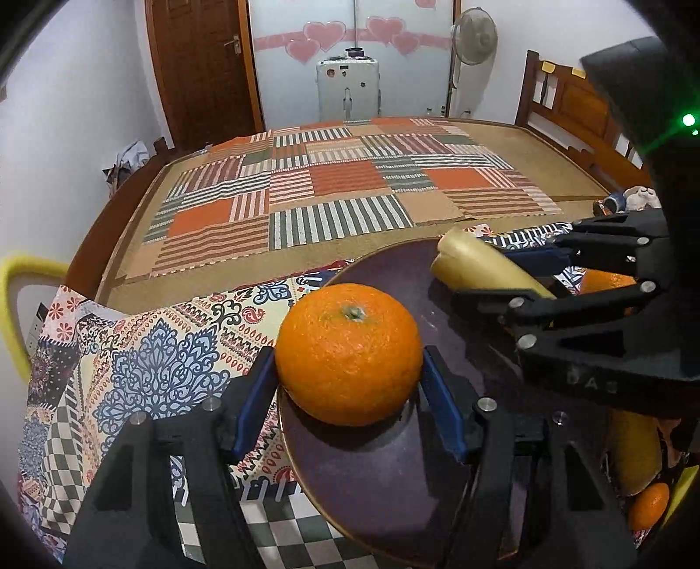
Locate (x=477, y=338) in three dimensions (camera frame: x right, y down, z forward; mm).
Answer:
(75, 33, 145)

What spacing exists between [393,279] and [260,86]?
1.932 m

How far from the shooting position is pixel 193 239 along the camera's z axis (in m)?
0.531

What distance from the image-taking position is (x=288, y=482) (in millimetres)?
107

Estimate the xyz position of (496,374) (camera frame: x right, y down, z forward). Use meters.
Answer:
(0.082, 0.052, 0.130)

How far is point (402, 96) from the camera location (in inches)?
65.19

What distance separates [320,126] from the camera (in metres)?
0.973

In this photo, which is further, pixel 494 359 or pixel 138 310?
pixel 138 310

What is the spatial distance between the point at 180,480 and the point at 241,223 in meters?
0.539

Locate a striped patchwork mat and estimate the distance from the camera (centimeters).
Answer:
[332,192], 61.6 centimeters

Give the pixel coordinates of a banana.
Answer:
(635, 455)

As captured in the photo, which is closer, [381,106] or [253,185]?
[253,185]

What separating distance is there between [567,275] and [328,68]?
158.3 cm

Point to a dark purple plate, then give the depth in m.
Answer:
[394, 489], 0.094 m

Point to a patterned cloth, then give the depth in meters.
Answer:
[144,363], 0.149 meters

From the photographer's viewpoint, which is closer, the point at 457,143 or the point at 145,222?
the point at 145,222

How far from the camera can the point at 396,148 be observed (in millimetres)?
795

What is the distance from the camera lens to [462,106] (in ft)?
5.452

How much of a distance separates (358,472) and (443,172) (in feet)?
2.467

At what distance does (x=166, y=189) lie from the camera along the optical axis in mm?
728

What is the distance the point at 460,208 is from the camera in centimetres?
56.7
